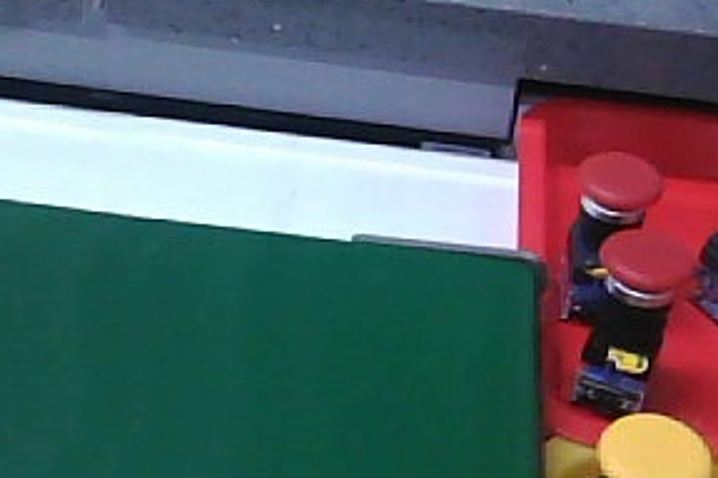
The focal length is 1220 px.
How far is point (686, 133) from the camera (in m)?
0.65
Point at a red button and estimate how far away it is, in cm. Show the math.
Position in the image: (619, 182)
Endpoints: (579, 182), (661, 182)
Size in pixels = 661 − 579 = 82 px
True size ≈ 3.6 cm
Depth = focal length × true size ÷ size in pixels = 1220 × 3.6 ÷ 82 = 53.6 cm
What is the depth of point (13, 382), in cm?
42.1
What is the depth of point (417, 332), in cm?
45.7
